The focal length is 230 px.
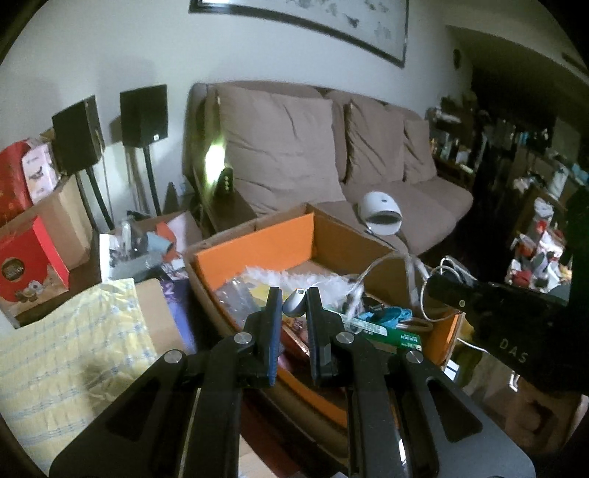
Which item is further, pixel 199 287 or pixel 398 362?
pixel 199 287

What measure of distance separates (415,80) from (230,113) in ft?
6.245

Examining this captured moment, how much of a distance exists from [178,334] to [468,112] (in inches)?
125.91

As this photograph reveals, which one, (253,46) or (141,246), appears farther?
(253,46)

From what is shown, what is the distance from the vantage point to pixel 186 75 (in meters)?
0.729

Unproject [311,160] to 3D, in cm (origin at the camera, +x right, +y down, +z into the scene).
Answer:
(7.8, -32.3, 91.6)

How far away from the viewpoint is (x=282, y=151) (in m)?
0.832

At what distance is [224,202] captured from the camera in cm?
57.5

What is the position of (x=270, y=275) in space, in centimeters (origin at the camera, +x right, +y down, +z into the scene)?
(-3.1, 5.3, 30.9)

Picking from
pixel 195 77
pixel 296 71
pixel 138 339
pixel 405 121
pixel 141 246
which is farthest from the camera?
pixel 405 121

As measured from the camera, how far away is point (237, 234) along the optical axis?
1.126ft

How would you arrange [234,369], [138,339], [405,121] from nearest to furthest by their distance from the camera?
[234,369] → [138,339] → [405,121]

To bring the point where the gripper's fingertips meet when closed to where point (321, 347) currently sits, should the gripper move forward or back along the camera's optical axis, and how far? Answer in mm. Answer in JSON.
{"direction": "back", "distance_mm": 55}

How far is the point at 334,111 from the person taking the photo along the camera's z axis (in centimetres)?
101.7

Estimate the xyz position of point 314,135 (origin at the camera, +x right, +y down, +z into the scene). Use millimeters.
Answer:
(94, -446, 922)

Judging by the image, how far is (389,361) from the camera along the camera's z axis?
0.069m

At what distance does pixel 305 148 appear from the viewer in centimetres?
89.8

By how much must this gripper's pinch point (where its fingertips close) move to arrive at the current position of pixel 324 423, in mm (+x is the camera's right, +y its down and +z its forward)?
(26, 117, 7)

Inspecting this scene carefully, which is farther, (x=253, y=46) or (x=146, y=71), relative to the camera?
(x=253, y=46)

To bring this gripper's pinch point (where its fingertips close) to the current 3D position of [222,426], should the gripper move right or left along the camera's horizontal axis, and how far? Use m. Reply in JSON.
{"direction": "left", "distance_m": 0.017}

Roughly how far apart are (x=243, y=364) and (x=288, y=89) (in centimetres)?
110.4

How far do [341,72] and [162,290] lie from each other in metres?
1.477

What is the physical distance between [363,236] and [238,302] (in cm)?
23.4

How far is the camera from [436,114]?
187.8cm

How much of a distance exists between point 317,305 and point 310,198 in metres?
0.830

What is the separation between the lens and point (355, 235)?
1.225ft

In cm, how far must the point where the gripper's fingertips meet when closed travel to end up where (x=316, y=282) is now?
16.5
